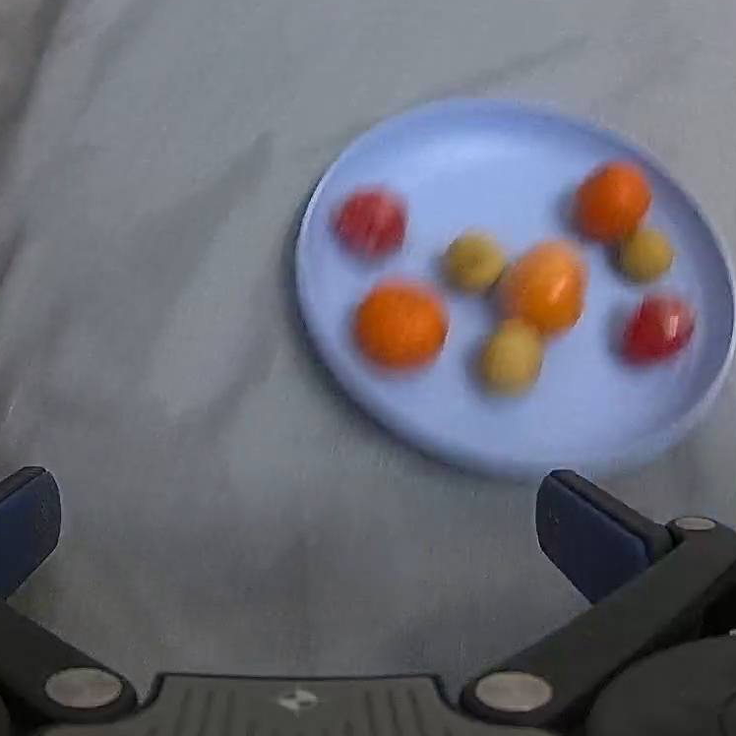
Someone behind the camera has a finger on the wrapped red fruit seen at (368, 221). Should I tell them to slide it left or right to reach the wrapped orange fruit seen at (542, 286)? right
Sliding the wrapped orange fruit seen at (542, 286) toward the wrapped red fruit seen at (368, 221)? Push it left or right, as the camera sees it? left
